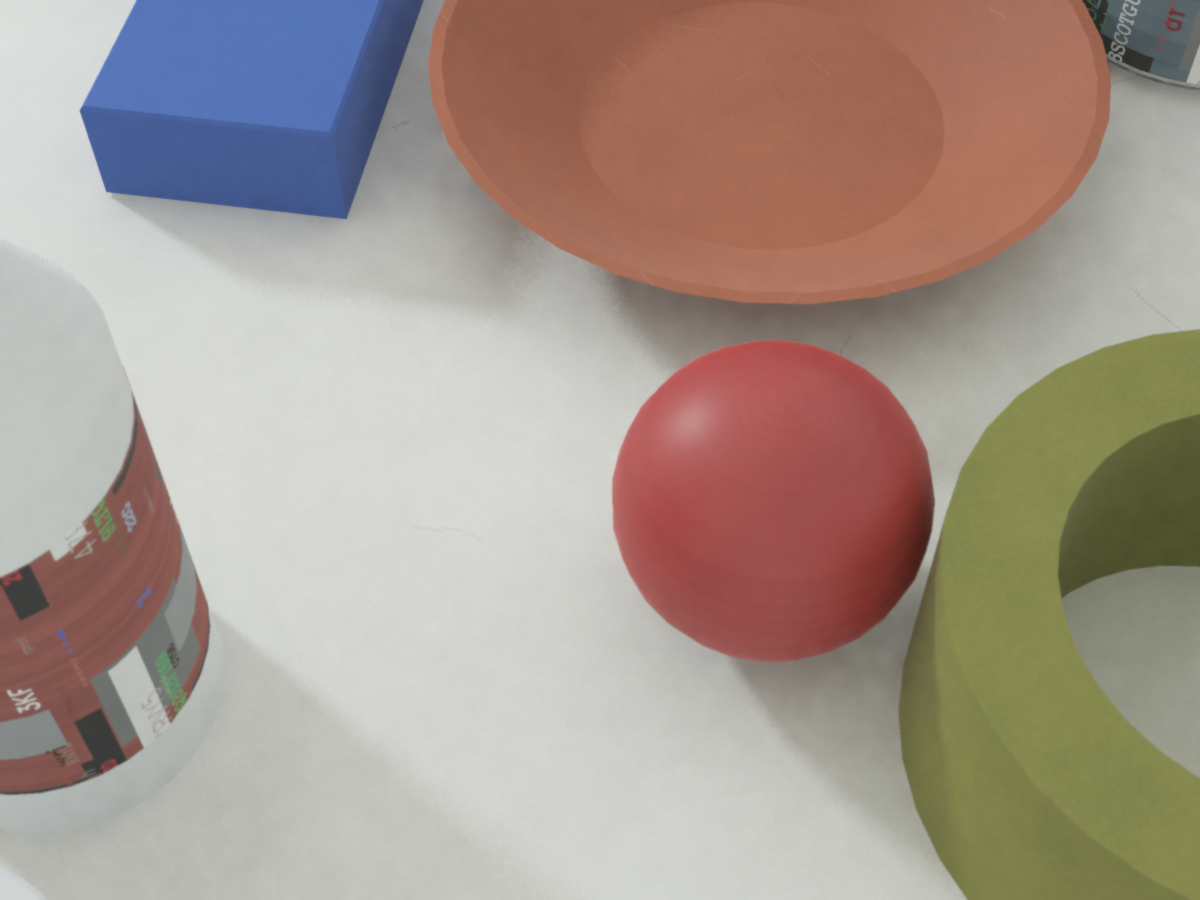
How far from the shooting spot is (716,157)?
0.39 metres

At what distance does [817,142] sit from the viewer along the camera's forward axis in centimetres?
38.8

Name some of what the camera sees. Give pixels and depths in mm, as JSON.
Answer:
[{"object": "ball", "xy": [772, 501], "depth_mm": 268}]

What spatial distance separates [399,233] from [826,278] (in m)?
0.10

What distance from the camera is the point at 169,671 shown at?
278 mm

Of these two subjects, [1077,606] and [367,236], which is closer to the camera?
[1077,606]

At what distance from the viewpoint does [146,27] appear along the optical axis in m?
0.38

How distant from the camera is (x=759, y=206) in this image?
0.38 metres

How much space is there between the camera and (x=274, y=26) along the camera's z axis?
1.247 feet

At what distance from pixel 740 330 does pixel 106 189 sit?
14.9 centimetres

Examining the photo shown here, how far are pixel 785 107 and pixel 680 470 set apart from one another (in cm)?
15.1

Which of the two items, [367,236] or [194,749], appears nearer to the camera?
[194,749]

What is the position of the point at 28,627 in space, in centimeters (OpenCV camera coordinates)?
(-8.3, 2.6, 24.3)

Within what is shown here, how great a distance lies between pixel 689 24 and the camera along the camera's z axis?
1.359 feet

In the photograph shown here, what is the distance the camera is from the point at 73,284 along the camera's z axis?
9.60 inches

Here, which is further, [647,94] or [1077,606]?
[647,94]

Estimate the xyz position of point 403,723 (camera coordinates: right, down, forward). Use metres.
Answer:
(-0.035, 0.049, 0.302)

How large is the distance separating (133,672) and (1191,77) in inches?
11.03
